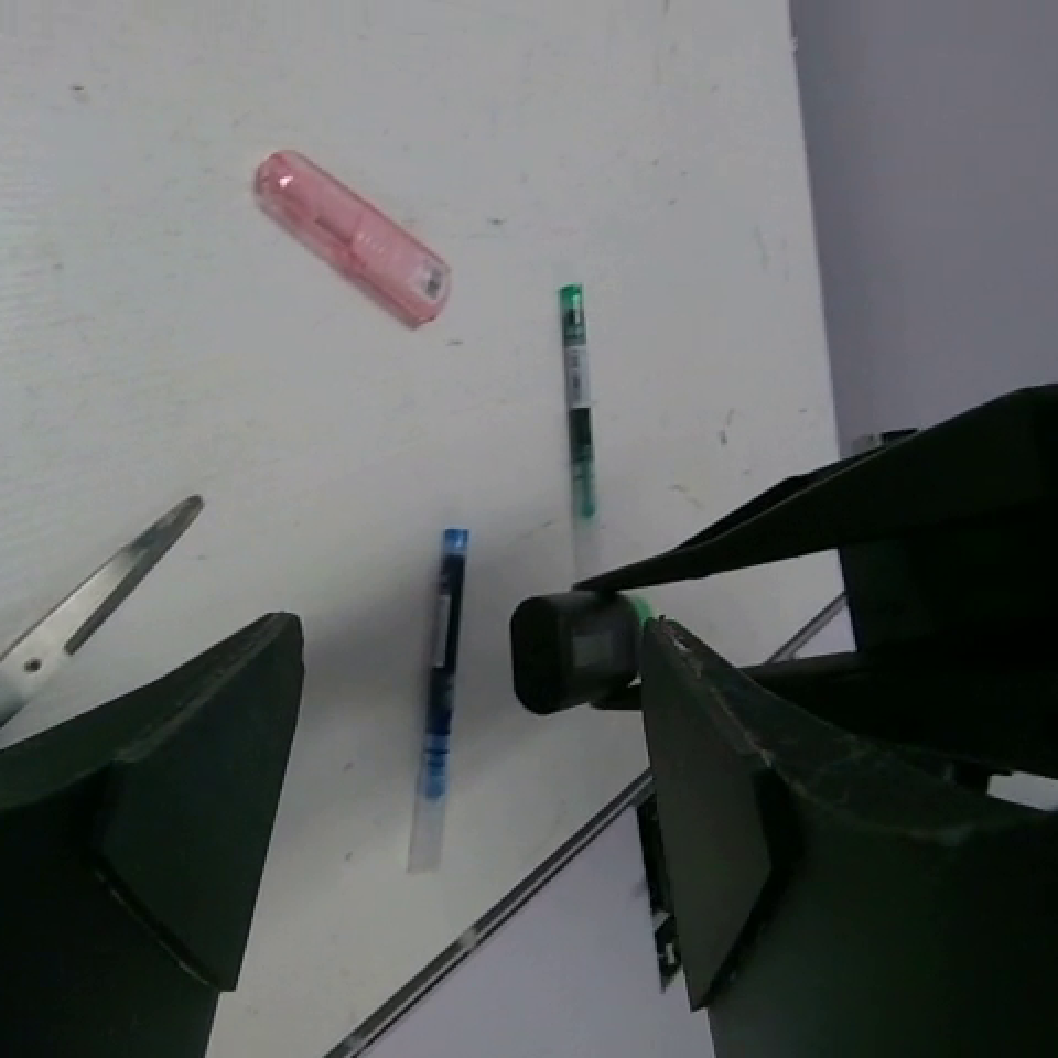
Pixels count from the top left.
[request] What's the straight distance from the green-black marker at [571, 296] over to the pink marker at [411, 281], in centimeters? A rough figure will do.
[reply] Approximately 11 centimeters.
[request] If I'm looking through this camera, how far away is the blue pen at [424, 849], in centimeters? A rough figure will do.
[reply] About 36 centimeters from the camera.
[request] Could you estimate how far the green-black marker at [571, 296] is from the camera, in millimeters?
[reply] I'd estimate 415 millimeters.
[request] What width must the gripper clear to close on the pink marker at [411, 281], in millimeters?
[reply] 25 millimeters
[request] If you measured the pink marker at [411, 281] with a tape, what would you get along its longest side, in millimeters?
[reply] I make the pink marker at [411, 281] about 83 millimeters.
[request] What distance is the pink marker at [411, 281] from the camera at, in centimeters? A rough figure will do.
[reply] It's about 33 centimeters away.
